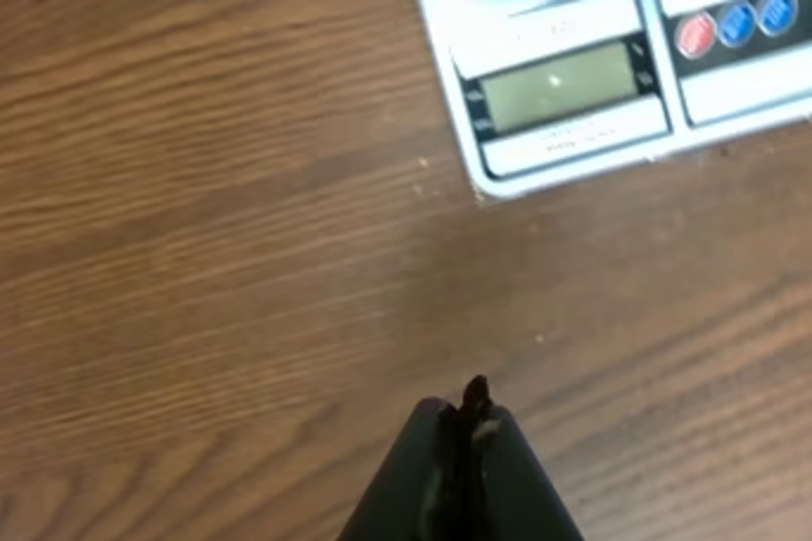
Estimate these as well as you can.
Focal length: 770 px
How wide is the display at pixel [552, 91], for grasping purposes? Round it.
2 centimeters
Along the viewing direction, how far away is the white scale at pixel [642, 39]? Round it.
27 centimeters
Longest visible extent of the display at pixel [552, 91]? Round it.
5 centimeters
